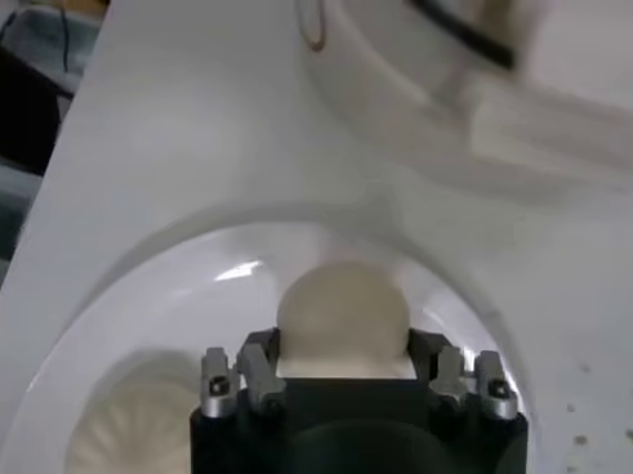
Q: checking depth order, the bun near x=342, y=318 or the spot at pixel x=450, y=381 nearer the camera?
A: the spot at pixel x=450, y=381
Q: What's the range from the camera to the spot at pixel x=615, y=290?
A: approx. 31.2 cm
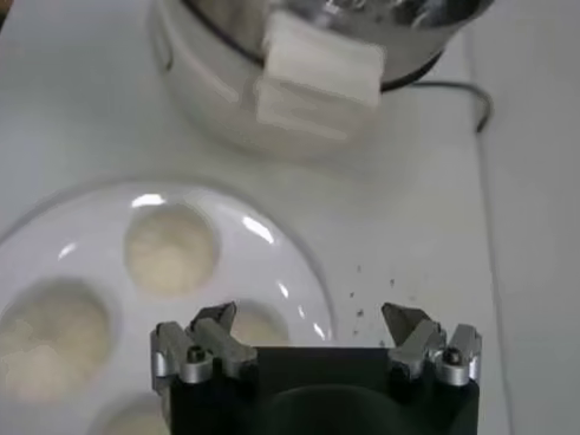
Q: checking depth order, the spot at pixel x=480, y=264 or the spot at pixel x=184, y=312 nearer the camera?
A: the spot at pixel x=184, y=312
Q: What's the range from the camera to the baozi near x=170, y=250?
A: approx. 36.4 cm
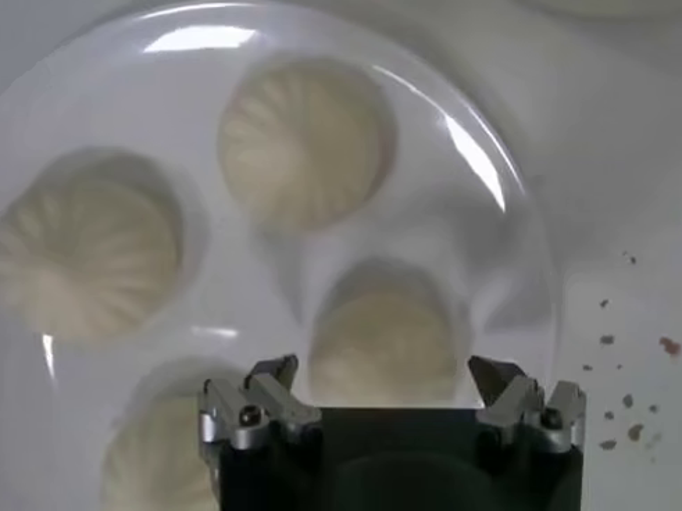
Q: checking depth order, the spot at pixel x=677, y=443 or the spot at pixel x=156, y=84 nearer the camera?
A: the spot at pixel x=156, y=84
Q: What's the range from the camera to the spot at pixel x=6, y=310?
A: approx. 23.6 cm
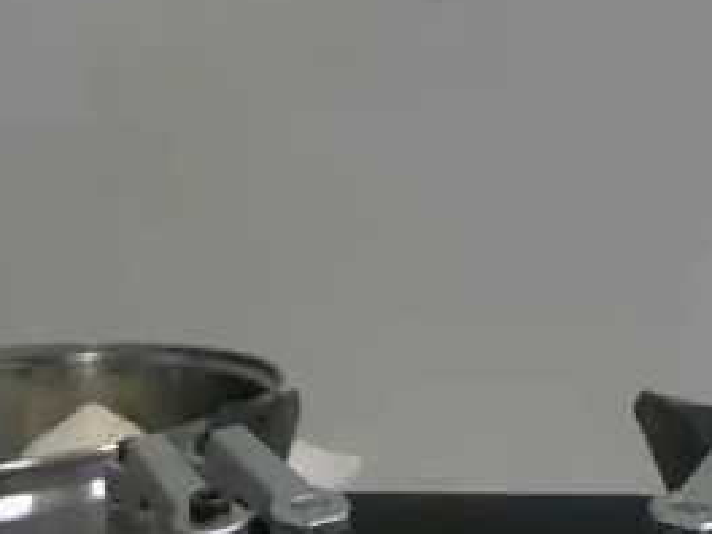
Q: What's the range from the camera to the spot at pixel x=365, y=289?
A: approx. 68.9 cm
